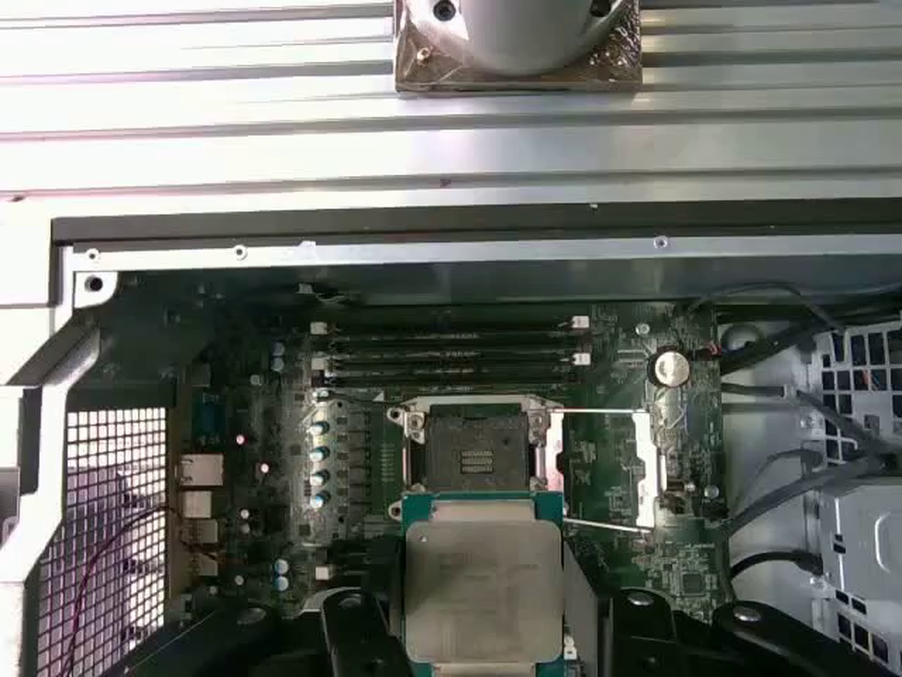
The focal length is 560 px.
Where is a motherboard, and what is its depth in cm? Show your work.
Position in the image: (336, 408)
Edges: (223, 457), (724, 460)
Size in pixels = sqrt((724 - 223)^2 + (460 - 457)^2) = 501 px
Physical size: about 28.3 cm
Distance = focal length * physical size / size in pixels = 560 * 28.3 / 501 = 31.6 cm
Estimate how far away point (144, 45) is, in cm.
37.7
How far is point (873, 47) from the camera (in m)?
0.36
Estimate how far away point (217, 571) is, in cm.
30.8
